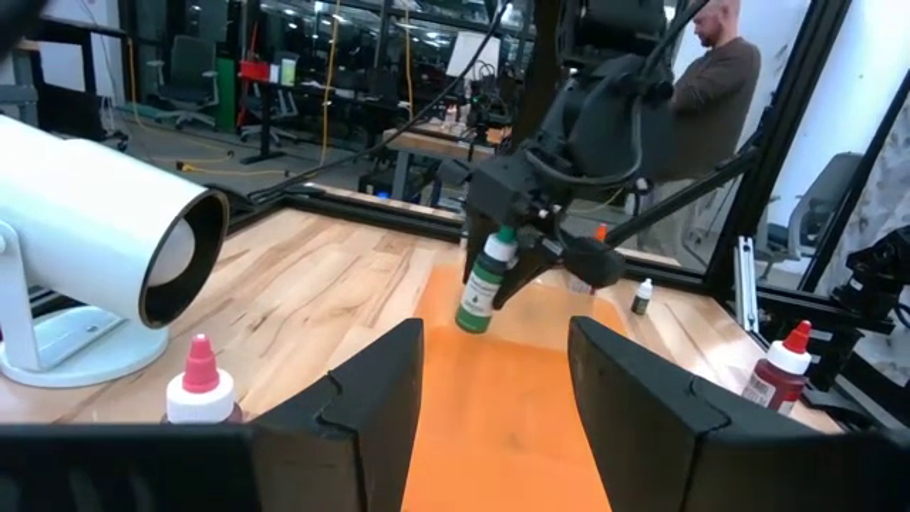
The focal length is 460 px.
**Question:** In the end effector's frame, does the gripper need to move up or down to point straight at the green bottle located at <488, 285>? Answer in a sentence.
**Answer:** Go down.

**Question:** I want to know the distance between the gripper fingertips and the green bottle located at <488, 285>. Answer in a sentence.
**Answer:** I estimate 30.9 cm.

